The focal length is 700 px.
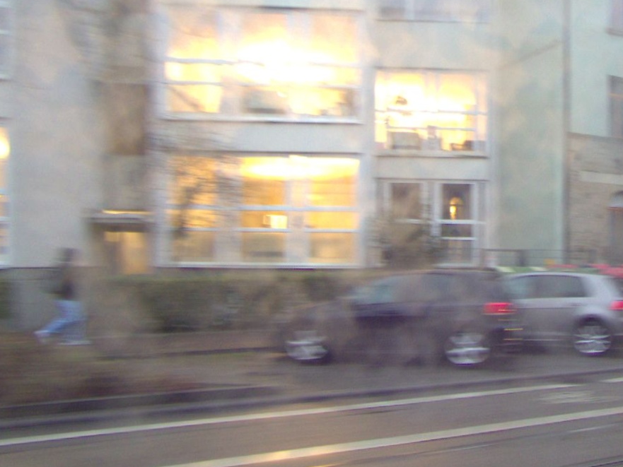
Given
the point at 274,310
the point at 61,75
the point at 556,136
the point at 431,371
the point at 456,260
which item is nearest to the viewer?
the point at 431,371

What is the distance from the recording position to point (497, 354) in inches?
450

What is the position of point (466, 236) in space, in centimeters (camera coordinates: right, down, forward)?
(540, 9, 2378)

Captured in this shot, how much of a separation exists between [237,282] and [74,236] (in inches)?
194

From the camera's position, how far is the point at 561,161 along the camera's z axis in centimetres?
2079

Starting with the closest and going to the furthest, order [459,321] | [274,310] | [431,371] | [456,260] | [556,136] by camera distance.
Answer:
[431,371] → [459,321] → [274,310] → [556,136] → [456,260]

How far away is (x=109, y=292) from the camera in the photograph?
15041 millimetres

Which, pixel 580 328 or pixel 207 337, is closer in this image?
pixel 580 328

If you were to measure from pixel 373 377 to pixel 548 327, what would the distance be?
4.11m

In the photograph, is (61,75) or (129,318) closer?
(129,318)

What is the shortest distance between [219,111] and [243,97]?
77 centimetres

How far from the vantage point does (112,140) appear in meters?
23.7

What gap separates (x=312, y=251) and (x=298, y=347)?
303 inches

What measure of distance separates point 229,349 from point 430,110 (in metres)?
13.9

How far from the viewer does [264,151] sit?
62.2ft

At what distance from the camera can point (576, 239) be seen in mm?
20917

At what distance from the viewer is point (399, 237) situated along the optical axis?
677 inches

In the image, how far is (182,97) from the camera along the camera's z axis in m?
21.5

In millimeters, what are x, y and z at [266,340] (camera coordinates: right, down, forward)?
(-800, 1963, 13477)

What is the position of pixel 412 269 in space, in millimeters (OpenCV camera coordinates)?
(2565, 880, 17346)

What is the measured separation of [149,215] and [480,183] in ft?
36.5

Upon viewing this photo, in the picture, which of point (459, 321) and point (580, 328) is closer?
point (459, 321)

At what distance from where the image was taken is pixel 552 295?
38.5ft
